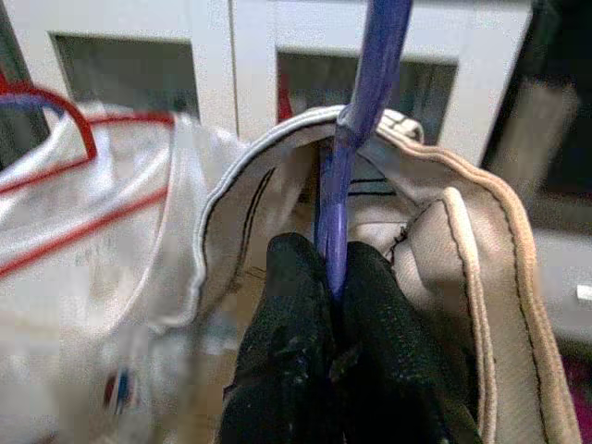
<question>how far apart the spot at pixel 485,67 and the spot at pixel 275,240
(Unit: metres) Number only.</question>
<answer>0.467</answer>
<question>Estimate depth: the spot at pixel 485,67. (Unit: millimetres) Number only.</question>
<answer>453</answer>
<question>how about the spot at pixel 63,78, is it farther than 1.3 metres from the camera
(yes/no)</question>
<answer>No.</answer>
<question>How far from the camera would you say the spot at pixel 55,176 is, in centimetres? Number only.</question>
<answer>25.2</answer>
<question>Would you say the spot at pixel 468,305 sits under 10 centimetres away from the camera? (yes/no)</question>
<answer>Yes.</answer>
